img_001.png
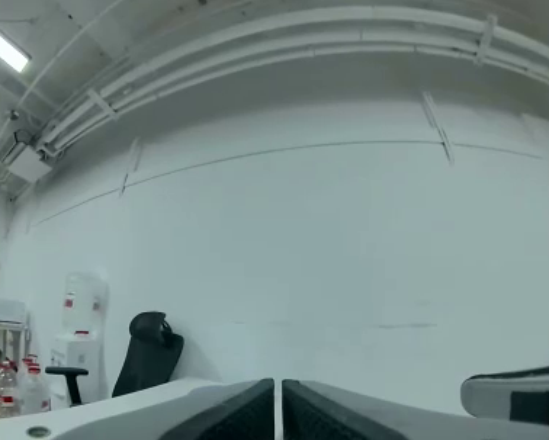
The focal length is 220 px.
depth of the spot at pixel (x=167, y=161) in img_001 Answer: 69.5 inches
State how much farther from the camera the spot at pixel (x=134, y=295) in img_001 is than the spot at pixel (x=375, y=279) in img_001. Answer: 12.9 inches
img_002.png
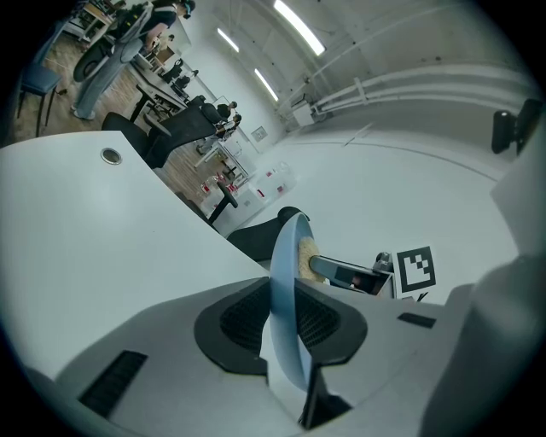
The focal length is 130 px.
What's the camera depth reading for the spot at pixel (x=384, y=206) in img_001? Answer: 44.3 inches
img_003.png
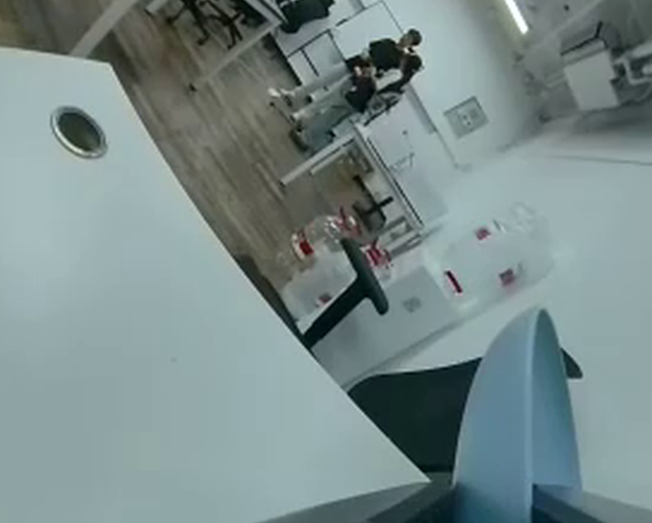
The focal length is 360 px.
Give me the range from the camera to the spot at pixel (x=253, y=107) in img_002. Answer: 162.4 inches
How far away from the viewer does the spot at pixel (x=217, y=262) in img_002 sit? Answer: 14.2 inches
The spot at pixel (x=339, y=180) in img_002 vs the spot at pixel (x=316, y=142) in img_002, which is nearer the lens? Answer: the spot at pixel (x=339, y=180) in img_002
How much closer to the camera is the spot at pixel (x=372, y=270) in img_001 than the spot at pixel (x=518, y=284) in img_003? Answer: 12.2 inches
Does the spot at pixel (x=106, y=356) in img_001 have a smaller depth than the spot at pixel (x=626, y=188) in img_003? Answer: yep
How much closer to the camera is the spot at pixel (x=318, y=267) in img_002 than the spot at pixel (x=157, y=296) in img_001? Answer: 40.8 inches
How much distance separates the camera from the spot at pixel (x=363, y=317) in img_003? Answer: 56.4 inches
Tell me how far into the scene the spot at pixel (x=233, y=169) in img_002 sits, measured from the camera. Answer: 168.0 inches
